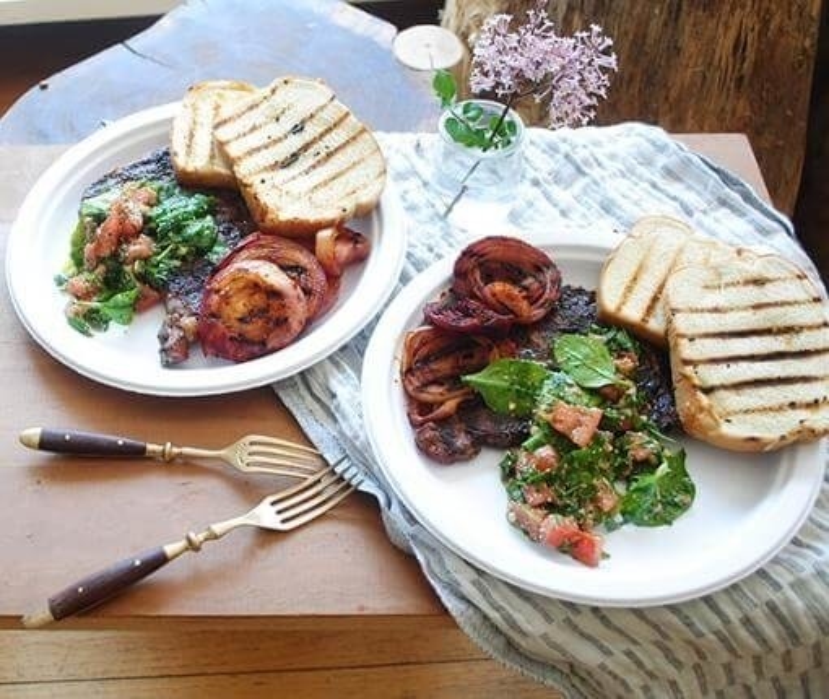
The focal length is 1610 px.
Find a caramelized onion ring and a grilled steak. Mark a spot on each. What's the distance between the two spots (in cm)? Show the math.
Caramelized onion ring: at (251, 311), depth: about 100.3 cm
Grilled steak: at (538, 348), depth: about 99.0 cm
Difference across the image: about 18.0 cm
Depth difference = 100.3 - 99.0 = 1.3 cm
Distance = sqrt(difference across the image^2 + depth difference^2) = sqrt(18.0^2 + 1.3^2) = 18.0 cm
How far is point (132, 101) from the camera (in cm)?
133.8
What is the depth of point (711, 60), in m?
1.42
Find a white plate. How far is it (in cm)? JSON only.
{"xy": [140, 335], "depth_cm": 103.2}
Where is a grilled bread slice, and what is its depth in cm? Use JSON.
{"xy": [301, 158], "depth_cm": 109.3}
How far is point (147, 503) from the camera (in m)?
0.96
